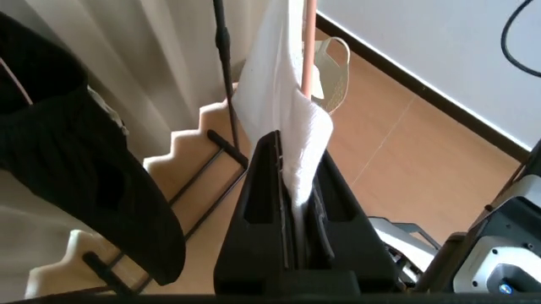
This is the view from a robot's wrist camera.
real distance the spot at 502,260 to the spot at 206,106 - 1.26 m
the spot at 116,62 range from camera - 0.77 m
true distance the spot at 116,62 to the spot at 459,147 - 1.58 m
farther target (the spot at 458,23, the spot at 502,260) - the spot at 458,23
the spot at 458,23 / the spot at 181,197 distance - 1.43 m
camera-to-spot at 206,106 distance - 1.41 m
